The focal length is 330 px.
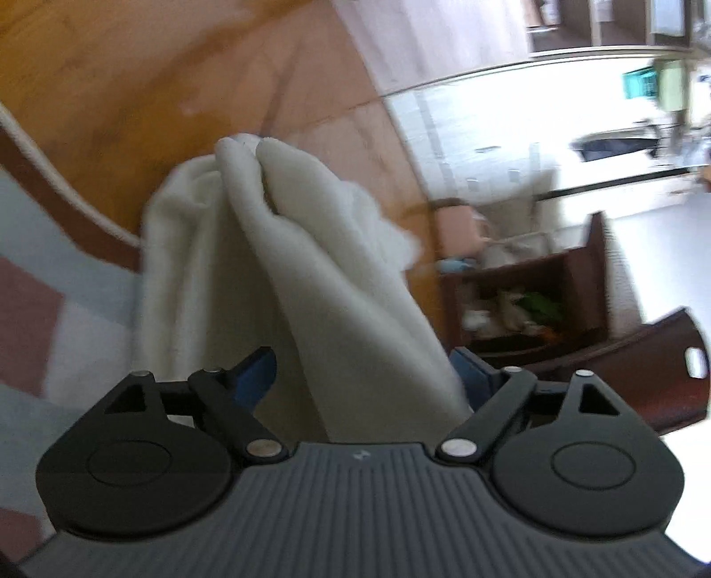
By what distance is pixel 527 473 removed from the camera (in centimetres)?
5.3

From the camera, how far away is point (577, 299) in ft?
3.54

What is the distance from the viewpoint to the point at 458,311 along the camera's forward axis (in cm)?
122.4

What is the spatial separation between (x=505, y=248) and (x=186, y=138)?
1.47 meters

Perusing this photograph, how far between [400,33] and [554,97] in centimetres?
63.1

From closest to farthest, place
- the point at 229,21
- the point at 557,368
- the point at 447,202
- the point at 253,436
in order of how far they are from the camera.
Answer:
the point at 253,436 < the point at 229,21 < the point at 557,368 < the point at 447,202

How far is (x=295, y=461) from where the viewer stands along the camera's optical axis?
0.06 m

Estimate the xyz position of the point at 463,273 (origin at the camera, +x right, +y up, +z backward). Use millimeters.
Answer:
(416, 71, -1317)

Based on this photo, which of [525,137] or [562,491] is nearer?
[562,491]

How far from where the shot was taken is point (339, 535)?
0.04 meters

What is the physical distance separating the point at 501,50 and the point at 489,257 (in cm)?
90.1

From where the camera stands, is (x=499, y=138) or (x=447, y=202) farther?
(x=447, y=202)

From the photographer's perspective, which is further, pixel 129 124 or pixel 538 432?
pixel 129 124

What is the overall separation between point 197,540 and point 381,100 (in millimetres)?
1287

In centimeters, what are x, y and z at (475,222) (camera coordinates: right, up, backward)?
(52.7, 31.8, -145.6)

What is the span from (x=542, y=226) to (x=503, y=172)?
0.51 m

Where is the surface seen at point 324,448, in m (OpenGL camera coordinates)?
(-0.008, -0.034, -0.066)

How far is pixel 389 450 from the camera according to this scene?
6.5 centimetres

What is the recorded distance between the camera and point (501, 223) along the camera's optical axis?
65.01 inches

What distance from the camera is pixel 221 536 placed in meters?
0.04

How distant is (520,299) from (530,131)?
28.54 inches

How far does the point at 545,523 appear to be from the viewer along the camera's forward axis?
0.04m

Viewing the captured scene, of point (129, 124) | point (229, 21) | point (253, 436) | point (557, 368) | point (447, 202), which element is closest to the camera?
point (253, 436)
